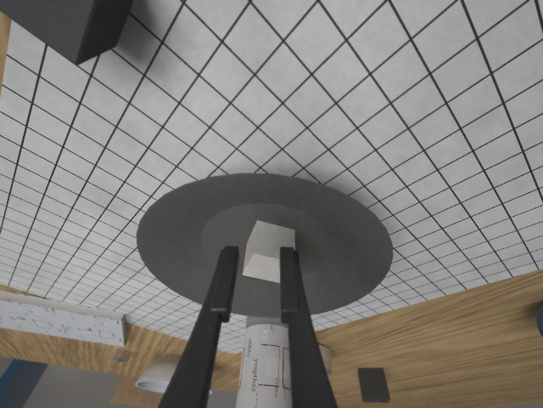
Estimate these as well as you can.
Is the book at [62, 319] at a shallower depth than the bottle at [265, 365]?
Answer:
no
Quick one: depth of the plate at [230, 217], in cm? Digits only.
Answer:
17.2
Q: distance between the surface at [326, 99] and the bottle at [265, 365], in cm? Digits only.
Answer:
25.5
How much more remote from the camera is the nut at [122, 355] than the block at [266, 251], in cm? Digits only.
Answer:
28.2
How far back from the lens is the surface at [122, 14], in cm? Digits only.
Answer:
9.2
